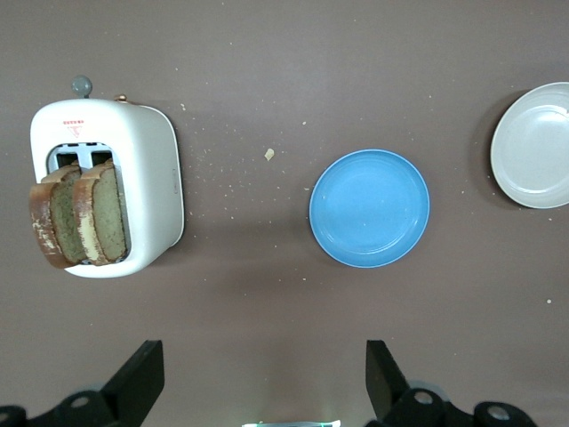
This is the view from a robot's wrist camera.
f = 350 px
**Which way should a virtual pan shift the view, left or right, so that the toasted slice located at <95, 191> drifts toward the centre?**
left

**After a top-bottom mirror of this image, would the toasted slice located at <95, 191> sit in the right or left half?**
left

**Assuming x increases rightward, does the bread slice located at <54, 226> have a smaller x-coordinate than the image's centre pixel?**
yes

**If the camera pans steadily, which direction, left or right, makes the plate located at <370, 197> drop out of view soonest?**
left

**Suppose a fan blew on the plate located at <370, 197> from the side that faces the centre of the picture. Which way would it get pushed, left or right?**
right

